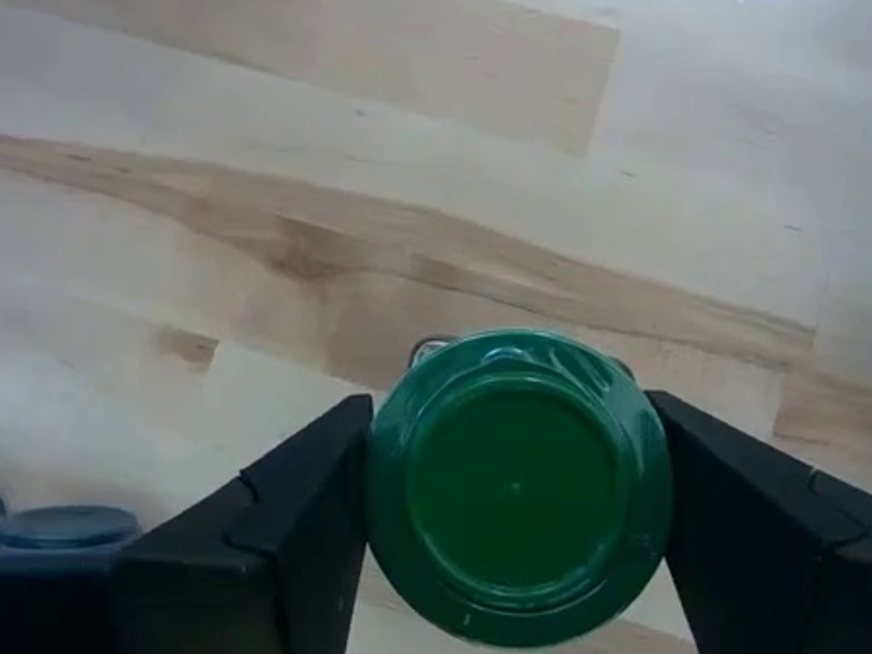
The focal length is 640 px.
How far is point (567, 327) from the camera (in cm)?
19.6
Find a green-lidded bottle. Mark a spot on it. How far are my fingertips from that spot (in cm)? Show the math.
Where the fingertips would meet: at (520, 430), depth ~ 10.9 cm
Green-lidded bottle: at (518, 483), depth ~ 8.9 cm
Forward = object depth - fingertip depth = 8.9 - 10.9 = -2.0 cm
Right of the fingertips ~ -0.2 cm
Down from the fingertips ~ 0.4 cm
Straight-line distance = sqrt(forward**2 + right**2 + down**2) = sqrt((-2.0)**2 + (-0.2)**2 + 0.4**2) = 2.0 cm
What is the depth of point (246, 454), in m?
0.198
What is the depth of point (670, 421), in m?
0.094
